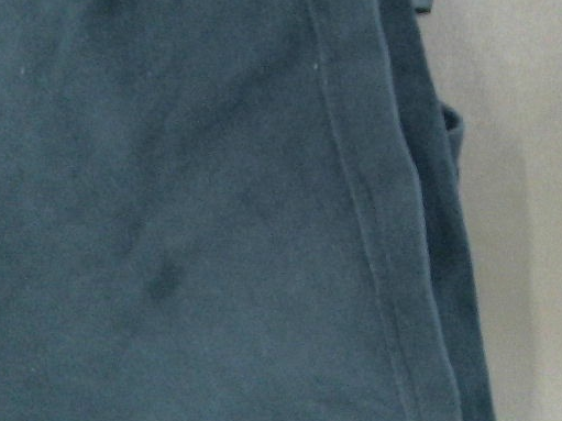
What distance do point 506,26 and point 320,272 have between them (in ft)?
0.309

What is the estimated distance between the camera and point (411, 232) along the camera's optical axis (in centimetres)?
15.6

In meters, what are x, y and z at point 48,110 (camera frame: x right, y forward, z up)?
(-0.084, 0.186, 0.036)

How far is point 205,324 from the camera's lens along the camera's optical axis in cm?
18.2

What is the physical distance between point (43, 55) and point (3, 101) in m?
0.024

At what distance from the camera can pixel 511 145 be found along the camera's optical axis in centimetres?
15.5

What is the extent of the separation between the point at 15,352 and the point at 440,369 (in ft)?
0.548

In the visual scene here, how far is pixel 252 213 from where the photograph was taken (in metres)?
0.174

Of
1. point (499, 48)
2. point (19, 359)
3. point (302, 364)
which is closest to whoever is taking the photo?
point (499, 48)

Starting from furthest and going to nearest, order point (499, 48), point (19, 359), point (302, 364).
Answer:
1. point (19, 359)
2. point (302, 364)
3. point (499, 48)

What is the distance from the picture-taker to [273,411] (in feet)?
0.600

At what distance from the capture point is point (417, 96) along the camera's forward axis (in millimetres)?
152

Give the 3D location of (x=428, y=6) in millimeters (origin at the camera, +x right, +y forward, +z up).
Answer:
(44, 152, 62)

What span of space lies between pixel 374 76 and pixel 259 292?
0.081 metres

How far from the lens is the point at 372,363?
0.169 metres

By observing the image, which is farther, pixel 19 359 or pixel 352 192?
pixel 19 359

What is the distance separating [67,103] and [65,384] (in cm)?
11.1

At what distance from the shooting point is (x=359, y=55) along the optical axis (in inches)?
5.97

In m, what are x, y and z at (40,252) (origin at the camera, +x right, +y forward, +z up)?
(-0.094, 0.200, -0.016)

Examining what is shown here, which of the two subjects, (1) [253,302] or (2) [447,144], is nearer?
(2) [447,144]

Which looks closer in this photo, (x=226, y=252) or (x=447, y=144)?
(x=447, y=144)

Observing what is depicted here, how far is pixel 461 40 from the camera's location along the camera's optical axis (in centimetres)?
15.3

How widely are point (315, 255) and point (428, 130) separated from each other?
2.12 inches
